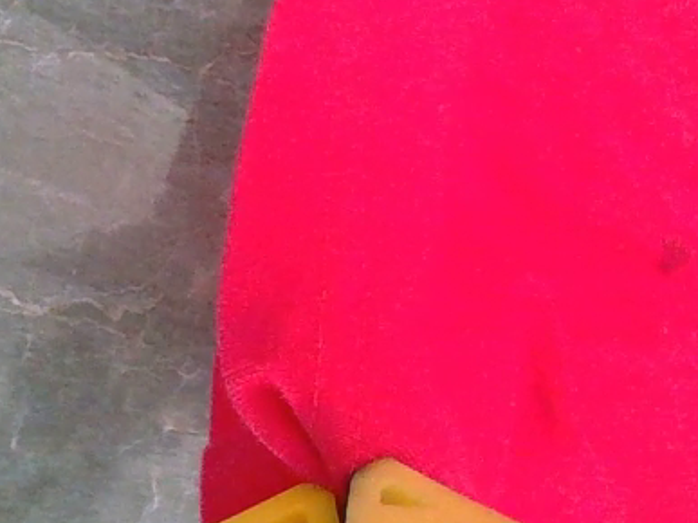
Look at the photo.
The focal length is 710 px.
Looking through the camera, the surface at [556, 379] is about 9 in away.
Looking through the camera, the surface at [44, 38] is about 8 in away.
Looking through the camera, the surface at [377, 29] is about 8 in away.
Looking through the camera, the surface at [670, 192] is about 10 in away.
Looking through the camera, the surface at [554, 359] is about 9 in away.
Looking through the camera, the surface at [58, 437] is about 8 in away.
